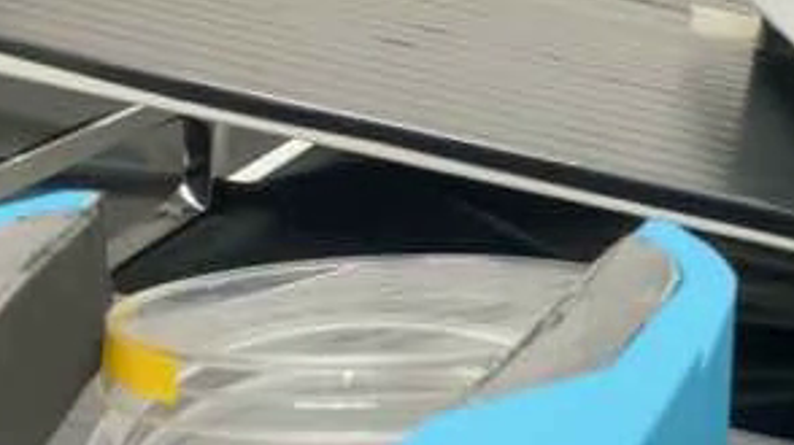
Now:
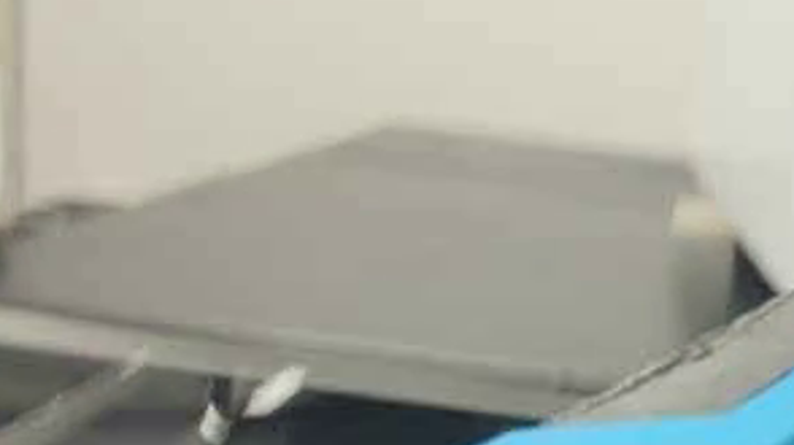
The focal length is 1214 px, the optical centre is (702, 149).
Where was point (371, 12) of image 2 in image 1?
out of view
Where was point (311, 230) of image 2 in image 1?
out of view
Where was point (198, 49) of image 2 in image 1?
out of view
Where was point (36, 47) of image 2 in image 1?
out of view
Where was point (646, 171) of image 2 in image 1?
out of view
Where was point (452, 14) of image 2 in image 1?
out of view
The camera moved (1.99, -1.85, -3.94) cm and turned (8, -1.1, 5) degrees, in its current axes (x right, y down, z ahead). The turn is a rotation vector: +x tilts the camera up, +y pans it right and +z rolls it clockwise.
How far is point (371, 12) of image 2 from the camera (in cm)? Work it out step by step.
In image 1: out of view, so can't triangulate
Estimated depth: about 102.3 cm
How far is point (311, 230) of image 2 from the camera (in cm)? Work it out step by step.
In image 1: out of view, so can't triangulate
Estimated depth: about 62.2 cm
